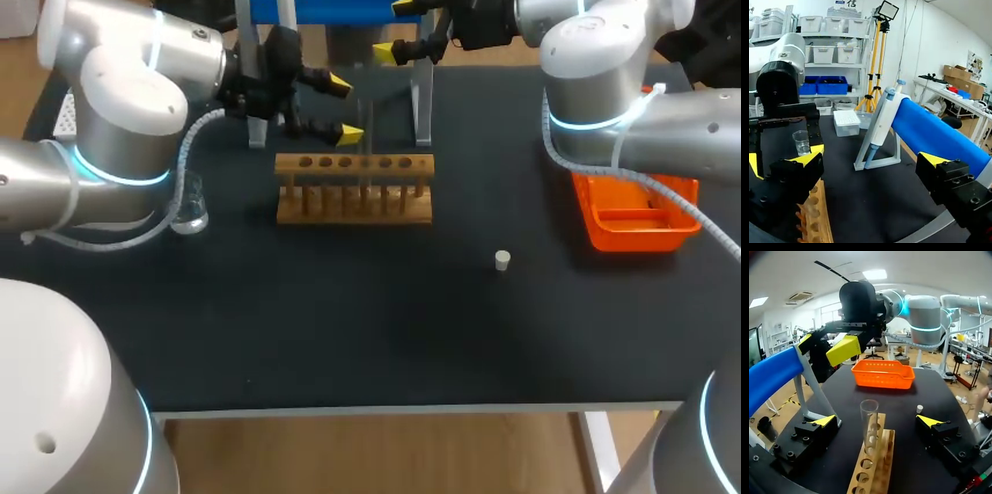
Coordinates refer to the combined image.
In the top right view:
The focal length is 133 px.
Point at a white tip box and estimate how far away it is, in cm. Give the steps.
Pixel: (848, 122)
Endpoints: (834, 123), (860, 121)
Size in pixels = sqrt((860 - 834)**2 + (123 - 121)**2) = 26 px
Actual size ~ 11.3 cm
Depth = focal length * actual size / size in pixels = 133 * 11.3 / 26 = 57.8 cm
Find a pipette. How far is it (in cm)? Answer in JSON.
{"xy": [884, 118], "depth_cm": 26.1}
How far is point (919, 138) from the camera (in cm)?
19.9
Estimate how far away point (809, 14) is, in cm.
163.7
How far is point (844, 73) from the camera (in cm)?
224.9
